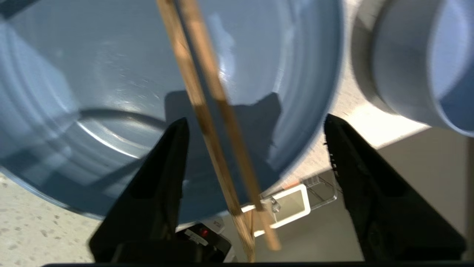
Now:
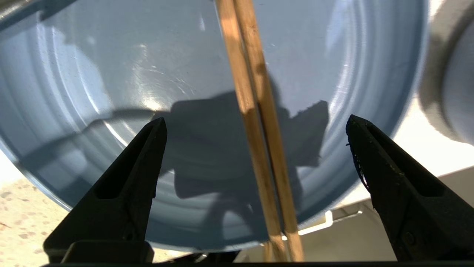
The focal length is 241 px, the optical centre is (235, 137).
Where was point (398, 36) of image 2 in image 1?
[325, 25]
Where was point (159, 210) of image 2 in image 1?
hidden
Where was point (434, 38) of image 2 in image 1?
[362, 27]
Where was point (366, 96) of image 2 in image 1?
[306, 79]
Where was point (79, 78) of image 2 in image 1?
[43, 76]
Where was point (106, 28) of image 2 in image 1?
[65, 29]
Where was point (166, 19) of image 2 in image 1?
[122, 19]
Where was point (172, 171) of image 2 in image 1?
hidden
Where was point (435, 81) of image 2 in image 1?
[367, 63]
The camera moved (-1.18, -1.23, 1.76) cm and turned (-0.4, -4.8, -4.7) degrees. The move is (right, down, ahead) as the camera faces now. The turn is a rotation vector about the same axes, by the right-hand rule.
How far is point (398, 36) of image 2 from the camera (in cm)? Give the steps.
Match in image 1: (325, 25)
Lens distortion: small
With the camera's turn undone = (325, 25) rotated by (0.4, 4.8, 4.7) degrees = (359, 28)
Shift in x = 359 - 398 = -39 px
Pixels from centre = 359 - 235 = 124 px
Depth = (focal length * move right - pixels from centre * move ahead) / shift = (241 * (-1.18) - 124 * 1.76) / (-39) = (-284.38 - 218.24) / (-39) = -502.62 / (-39) = 12.9 cm
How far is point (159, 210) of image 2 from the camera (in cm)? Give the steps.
Match in image 1: hidden, so can't triangulate
Depth ~ 13.9 cm
